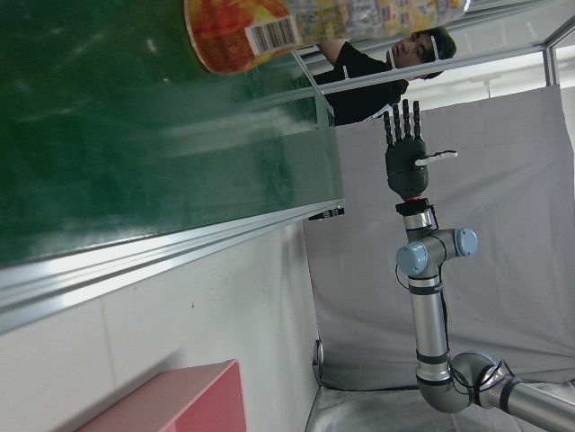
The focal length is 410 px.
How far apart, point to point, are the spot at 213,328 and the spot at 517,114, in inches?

About 48.9 inches

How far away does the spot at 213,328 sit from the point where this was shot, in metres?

About 0.716 metres

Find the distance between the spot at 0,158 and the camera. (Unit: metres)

About 0.123 metres

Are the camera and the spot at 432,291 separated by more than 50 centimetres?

Yes

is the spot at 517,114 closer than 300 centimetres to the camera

Yes

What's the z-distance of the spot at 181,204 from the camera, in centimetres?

About 23.3 centimetres

